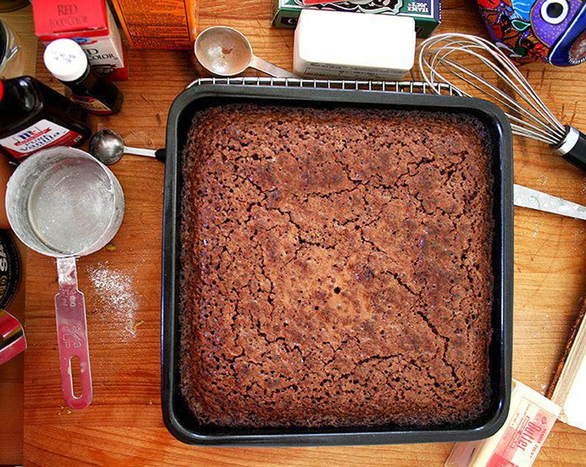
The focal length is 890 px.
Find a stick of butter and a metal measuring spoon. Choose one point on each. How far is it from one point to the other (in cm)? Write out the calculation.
Stick of butter: pixel (353, 46), depth ≈ 55.9 cm
Metal measuring spoon: pixel (231, 54), depth ≈ 58.9 cm
Gap across the image ≈ 7.9 cm
Depth gap = 58.9 − 55.9 = 3.0 cm
Total distance = √(gap across the image² + depth gap²) = √(7.9² + 3.0²) = 8.5 cm
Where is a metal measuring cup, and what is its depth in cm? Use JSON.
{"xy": [65, 233], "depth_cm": 56.4}
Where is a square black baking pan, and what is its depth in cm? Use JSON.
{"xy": [343, 99], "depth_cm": 52.6}
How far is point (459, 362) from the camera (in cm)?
53.4
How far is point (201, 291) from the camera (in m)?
0.518
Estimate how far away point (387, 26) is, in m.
0.563
